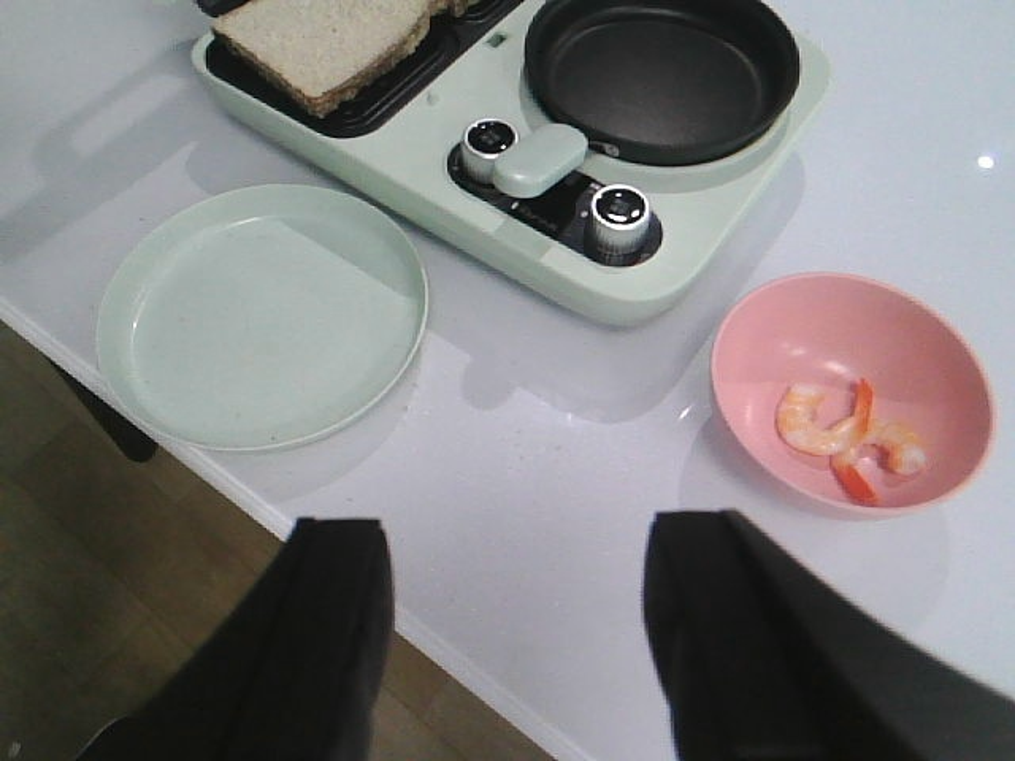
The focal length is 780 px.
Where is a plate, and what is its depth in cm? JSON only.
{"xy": [265, 316], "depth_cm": 46.1}
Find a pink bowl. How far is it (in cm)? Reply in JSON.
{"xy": [822, 328], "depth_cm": 42.6}
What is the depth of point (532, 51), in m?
0.48
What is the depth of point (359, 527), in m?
0.11
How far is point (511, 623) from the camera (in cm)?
37.8
